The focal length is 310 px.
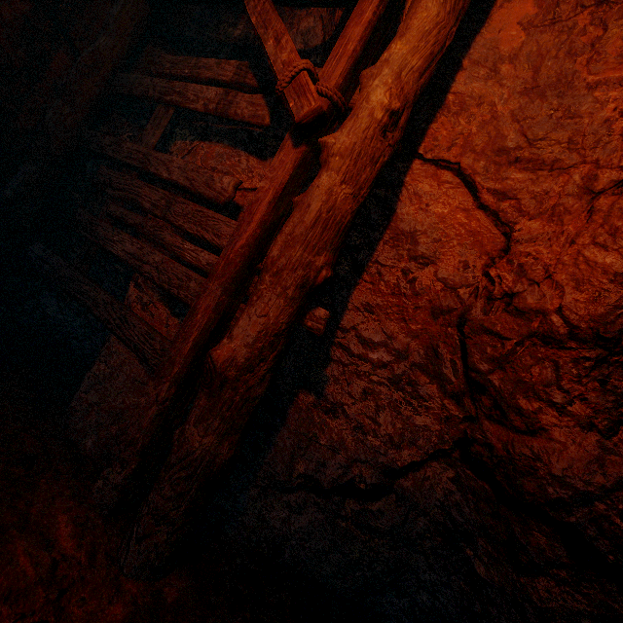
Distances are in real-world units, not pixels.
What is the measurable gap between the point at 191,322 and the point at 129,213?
5.13 feet

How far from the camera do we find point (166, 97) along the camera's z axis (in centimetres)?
298

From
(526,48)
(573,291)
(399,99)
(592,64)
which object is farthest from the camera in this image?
(526,48)

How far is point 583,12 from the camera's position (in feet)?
6.33

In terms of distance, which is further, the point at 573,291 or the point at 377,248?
the point at 377,248

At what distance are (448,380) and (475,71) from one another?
86.4 inches

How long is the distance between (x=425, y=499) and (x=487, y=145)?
97.4 inches

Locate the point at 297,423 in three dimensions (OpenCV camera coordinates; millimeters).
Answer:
(-111, 883, 2447)

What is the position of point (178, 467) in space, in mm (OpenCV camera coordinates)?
(-731, 860, 1715)

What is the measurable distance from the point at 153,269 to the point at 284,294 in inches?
55.9

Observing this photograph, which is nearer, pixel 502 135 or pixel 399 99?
pixel 399 99

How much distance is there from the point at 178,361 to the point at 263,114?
6.45 ft

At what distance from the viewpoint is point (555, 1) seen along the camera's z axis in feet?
6.63

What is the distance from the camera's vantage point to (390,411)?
90.1 inches

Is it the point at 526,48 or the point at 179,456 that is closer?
the point at 179,456

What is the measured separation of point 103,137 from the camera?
327 cm

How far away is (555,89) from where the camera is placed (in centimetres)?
200

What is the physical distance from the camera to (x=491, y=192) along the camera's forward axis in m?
2.07

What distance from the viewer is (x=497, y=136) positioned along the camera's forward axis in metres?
2.09

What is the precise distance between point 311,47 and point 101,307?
10.8 ft

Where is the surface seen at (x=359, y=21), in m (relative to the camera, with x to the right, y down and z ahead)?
(0.31, -1.84, 1.98)

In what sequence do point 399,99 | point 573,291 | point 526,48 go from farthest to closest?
point 526,48, point 399,99, point 573,291

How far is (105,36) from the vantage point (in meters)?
3.30
